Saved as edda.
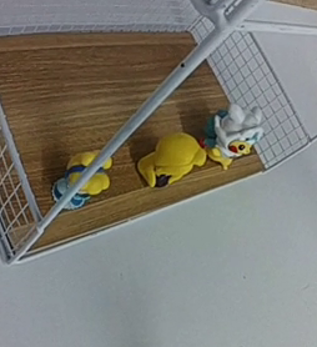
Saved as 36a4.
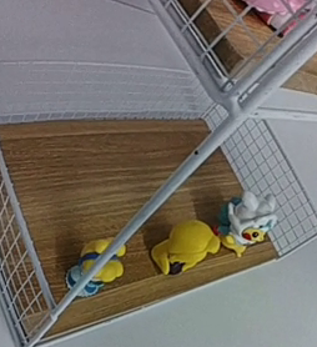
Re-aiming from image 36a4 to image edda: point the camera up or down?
Down
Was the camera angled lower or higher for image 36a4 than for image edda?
Higher
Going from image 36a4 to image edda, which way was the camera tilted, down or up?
Down
